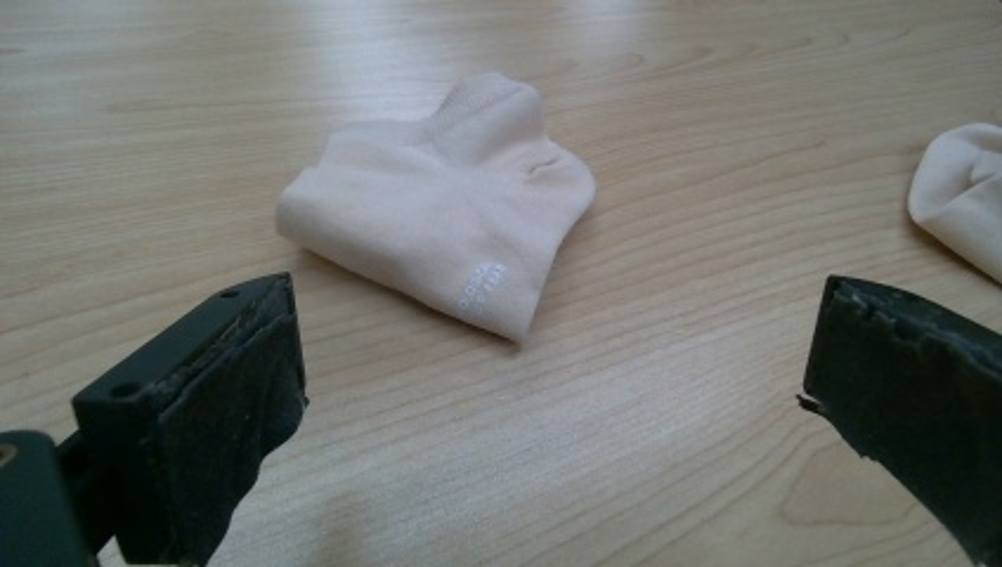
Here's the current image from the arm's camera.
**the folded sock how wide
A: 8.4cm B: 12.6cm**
A

